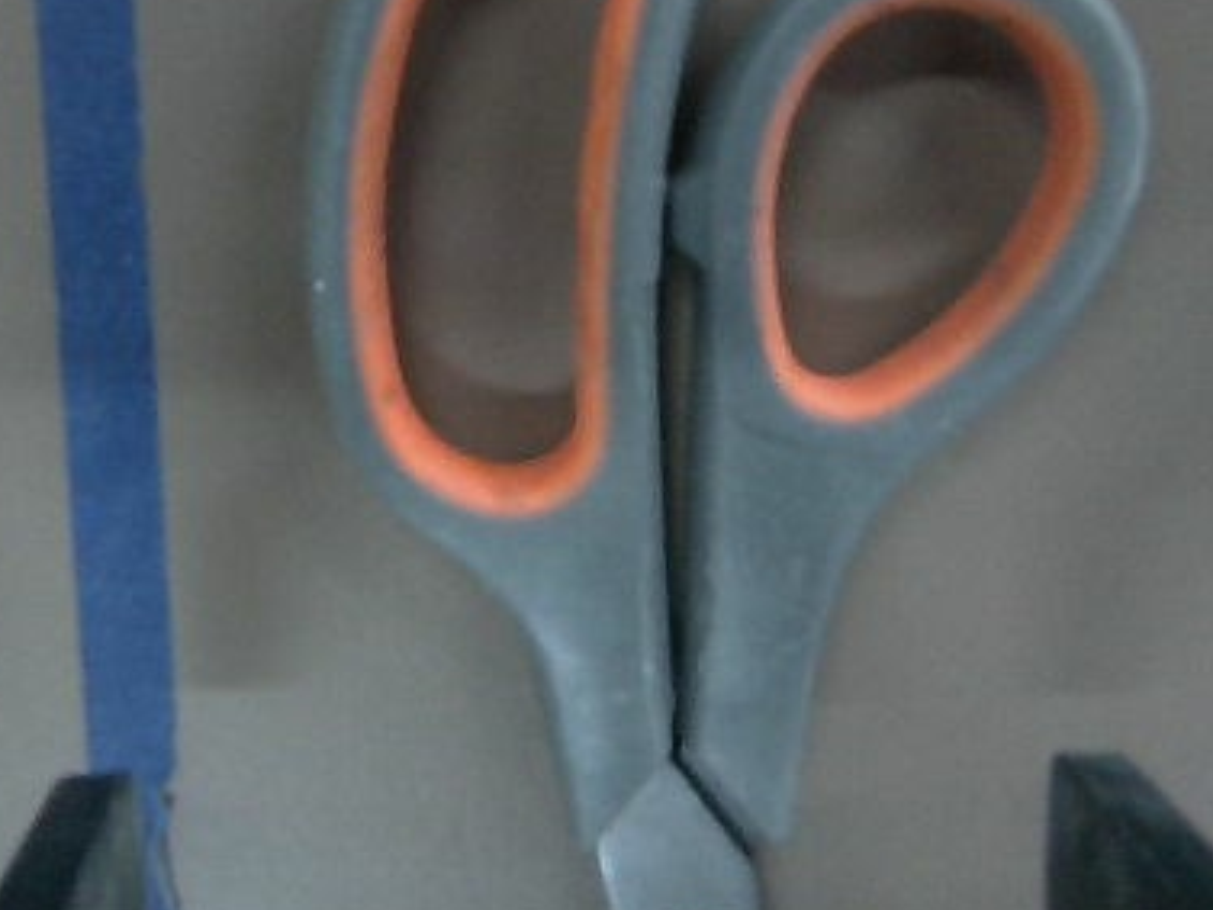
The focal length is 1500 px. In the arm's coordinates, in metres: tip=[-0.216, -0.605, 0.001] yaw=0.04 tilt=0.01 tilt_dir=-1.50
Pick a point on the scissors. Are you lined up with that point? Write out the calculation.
Scissors: at (677, 564)
Where the gripper would land: (584, 802)
Error right in the picture ≈ 0.010 m
Error up in the picture ≈ 0.028 m
Picture right, in the arm's axes = (cos(yaw), sin(yaw)) = (cos(0.04), sin(0.04)) = (0.999, 0.040)
Picture up, in the arm's axes = (-sin(yaw), cos(yaw)) = (-0.040, 0.999)
Move = error right × picture right + error up × picture up = 0.010 × (0.999, 0.040) + 0.028 × (-0.040, 0.999) = (0.009, 0.028) m
Goal = tip + move = (-0.216, -0.605) + (0.009, 0.028) = (-0.207, -0.577) m
Length of the move = √(0.009² + 0.028²) = 0.029 m
Lined up (within 0.02 m)? 0.029 ≥ 0.02, so no
